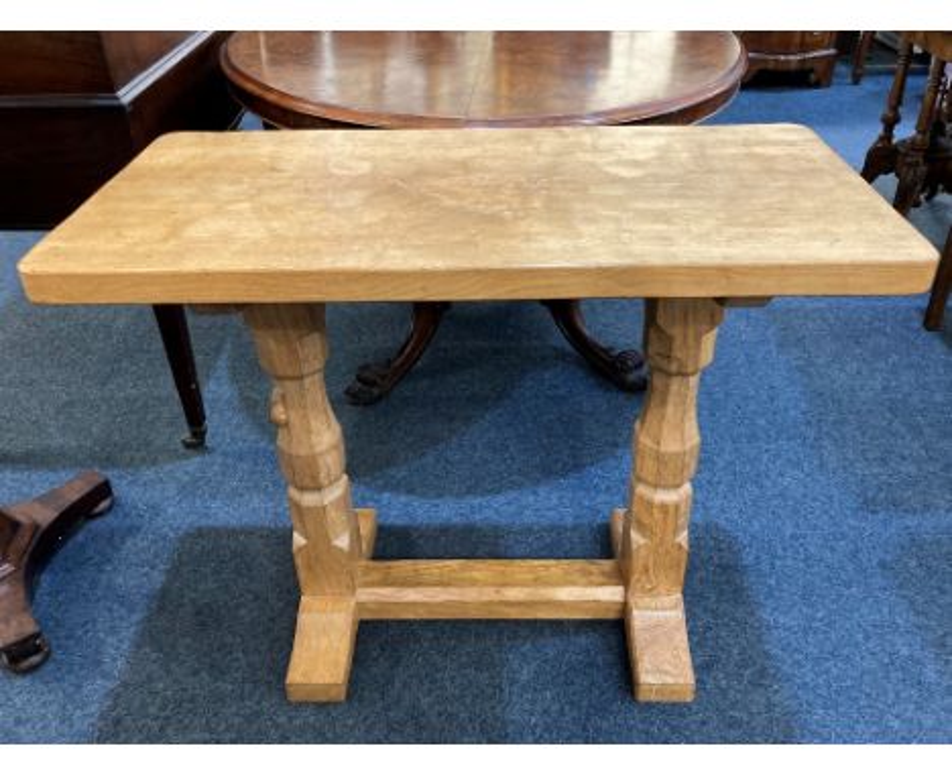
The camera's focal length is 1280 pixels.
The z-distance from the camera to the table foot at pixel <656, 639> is 1.6 meters.
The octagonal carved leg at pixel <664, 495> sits 1.5 meters from the camera.
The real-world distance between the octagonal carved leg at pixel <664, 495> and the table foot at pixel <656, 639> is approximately 0.2 meters.
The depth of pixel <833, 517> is 1.8 meters.
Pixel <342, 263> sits 1.2 meters from the camera.
